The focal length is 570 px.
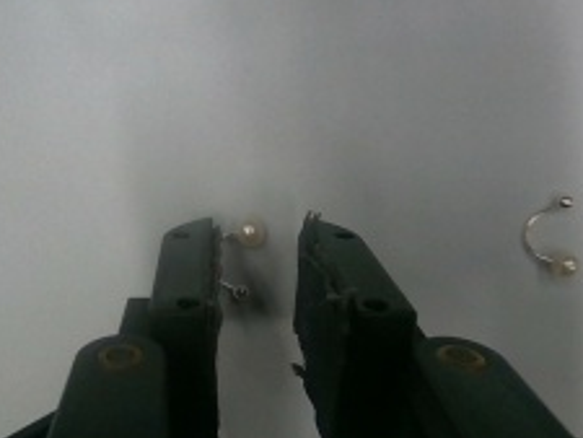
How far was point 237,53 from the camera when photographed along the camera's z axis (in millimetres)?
105

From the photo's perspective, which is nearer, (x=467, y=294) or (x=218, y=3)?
(x=218, y=3)

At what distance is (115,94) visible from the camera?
0.102 metres

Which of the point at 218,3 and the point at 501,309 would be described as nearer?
the point at 218,3

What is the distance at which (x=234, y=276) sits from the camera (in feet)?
0.370

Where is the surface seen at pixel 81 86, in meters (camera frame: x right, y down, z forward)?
(-0.039, -0.025, 0.101)

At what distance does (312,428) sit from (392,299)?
5.9 centimetres

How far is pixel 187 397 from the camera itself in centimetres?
7.3

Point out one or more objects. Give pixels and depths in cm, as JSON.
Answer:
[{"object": "small pearl earring", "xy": [250, 231], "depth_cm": 11.2}, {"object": "curved earring", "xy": [548, 231], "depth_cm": 12.4}]

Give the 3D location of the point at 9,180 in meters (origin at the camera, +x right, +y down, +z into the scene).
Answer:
(-0.054, -0.008, 0.101)

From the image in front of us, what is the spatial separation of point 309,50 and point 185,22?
2.4cm

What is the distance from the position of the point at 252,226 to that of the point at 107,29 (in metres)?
0.046

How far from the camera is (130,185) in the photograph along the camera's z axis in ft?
0.346

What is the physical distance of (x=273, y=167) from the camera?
0.363 feet

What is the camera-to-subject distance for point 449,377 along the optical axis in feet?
0.219

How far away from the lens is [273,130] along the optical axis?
0.109 metres
